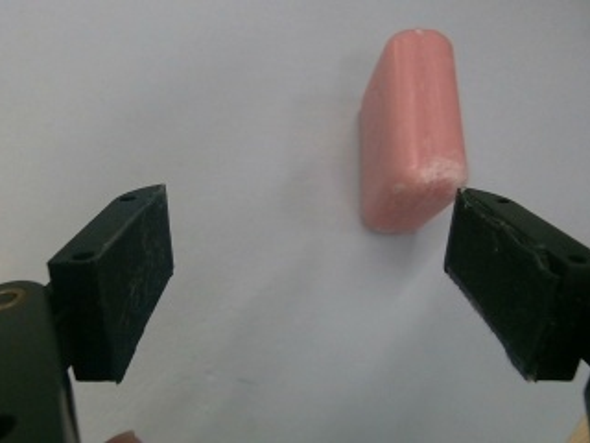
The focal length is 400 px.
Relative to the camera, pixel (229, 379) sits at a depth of 164mm.
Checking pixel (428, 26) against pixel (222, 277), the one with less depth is pixel (222, 277).
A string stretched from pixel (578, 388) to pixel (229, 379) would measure 152mm.
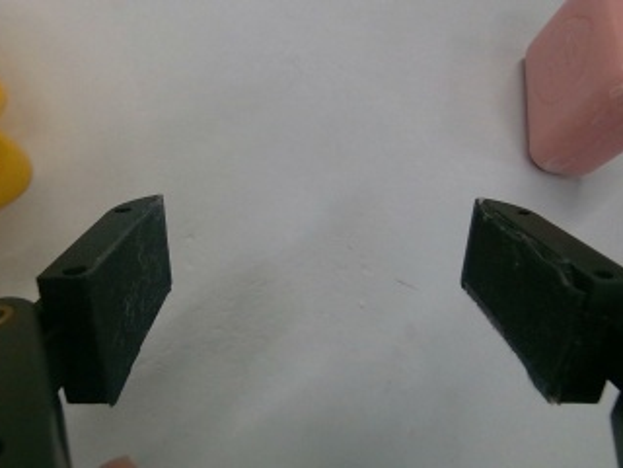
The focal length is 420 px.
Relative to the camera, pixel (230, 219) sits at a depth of 150mm.
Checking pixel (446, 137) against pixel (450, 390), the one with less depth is pixel (450, 390).
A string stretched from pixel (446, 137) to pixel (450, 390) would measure 106mm.
